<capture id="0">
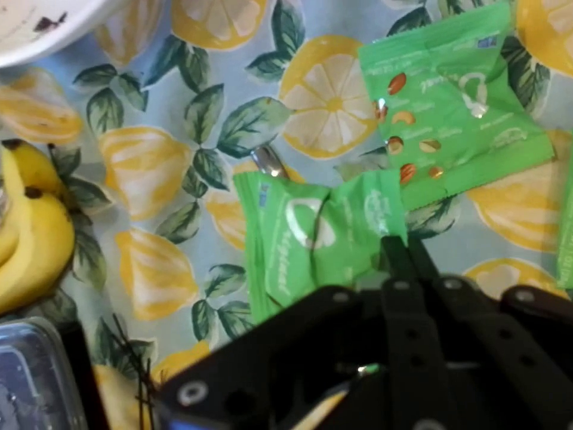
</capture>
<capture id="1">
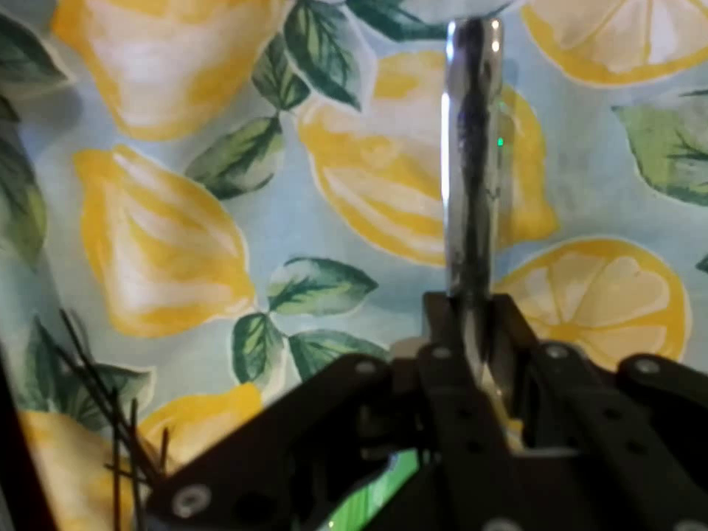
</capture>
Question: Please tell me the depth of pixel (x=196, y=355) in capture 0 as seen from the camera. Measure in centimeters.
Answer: 32.9 cm

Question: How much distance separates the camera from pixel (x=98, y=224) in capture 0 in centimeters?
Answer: 35.4 cm

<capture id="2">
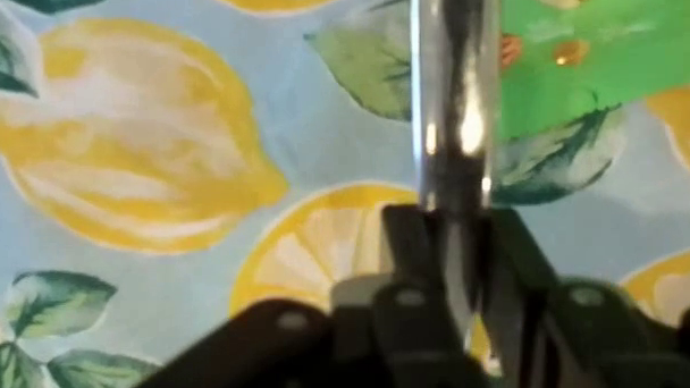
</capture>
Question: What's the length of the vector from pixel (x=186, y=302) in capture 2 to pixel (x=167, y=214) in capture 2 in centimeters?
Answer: 2.7 cm

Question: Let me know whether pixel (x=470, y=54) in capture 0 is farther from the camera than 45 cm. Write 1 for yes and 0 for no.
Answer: 0

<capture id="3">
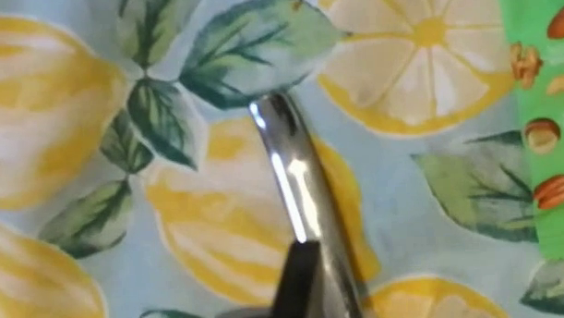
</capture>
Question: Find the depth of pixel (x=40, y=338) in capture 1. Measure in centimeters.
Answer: 21.0 cm

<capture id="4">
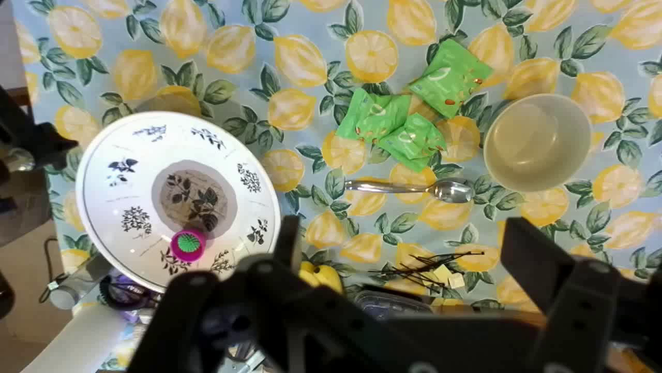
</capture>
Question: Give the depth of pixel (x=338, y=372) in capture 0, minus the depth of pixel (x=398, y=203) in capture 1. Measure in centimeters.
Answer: -6.2 cm

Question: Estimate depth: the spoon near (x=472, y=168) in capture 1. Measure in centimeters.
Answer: 15.4 cm

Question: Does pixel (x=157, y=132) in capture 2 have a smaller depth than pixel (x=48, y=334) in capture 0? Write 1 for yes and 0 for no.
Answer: 1

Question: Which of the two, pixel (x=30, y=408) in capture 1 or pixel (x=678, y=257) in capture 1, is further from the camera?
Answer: pixel (x=30, y=408) in capture 1

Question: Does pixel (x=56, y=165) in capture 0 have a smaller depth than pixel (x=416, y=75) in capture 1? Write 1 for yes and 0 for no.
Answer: 0

